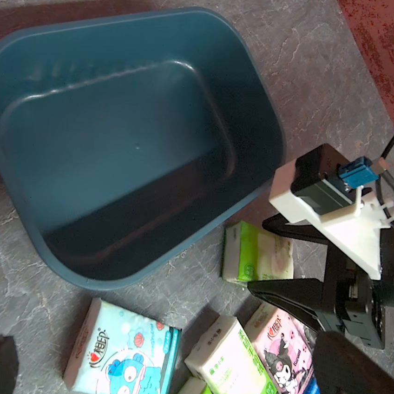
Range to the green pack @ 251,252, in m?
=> Close to 0.298m.
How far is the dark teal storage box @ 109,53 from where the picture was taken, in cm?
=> It's roughly 26.8cm from the lens.
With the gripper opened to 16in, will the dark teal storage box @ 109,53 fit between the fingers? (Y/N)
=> Y.
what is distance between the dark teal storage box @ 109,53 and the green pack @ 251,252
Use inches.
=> Roughly 8.4in.
